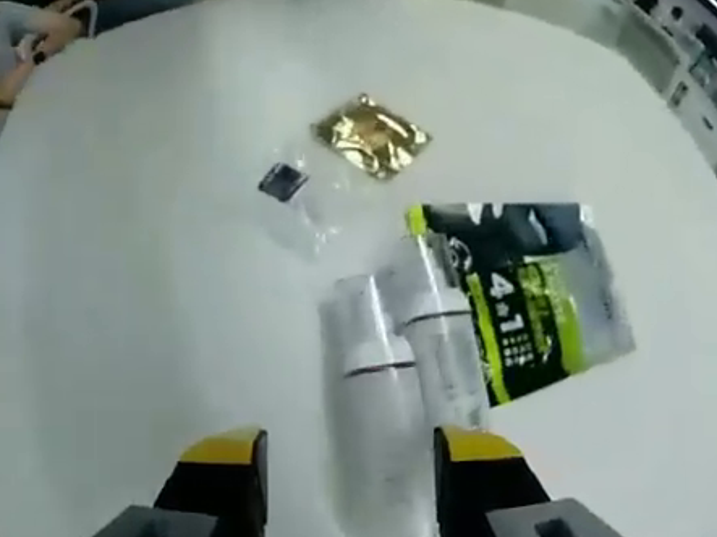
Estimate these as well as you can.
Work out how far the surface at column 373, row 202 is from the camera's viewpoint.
19.5 cm.
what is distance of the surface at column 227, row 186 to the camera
18.4 cm.
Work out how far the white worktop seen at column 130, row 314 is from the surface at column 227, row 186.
8.9 cm.
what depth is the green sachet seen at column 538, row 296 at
18.6 cm.
